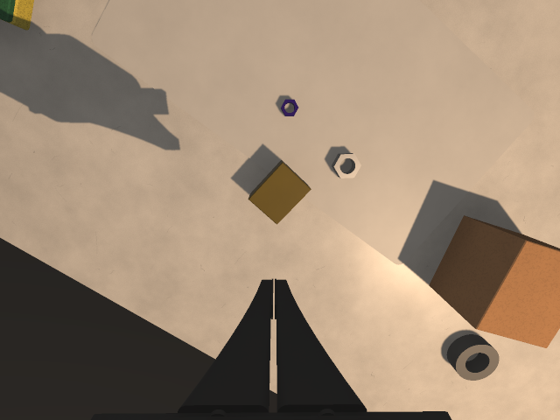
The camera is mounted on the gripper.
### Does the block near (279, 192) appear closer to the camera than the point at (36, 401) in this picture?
yes

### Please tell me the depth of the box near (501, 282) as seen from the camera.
25.6 cm

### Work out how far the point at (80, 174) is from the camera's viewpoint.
30.2 cm

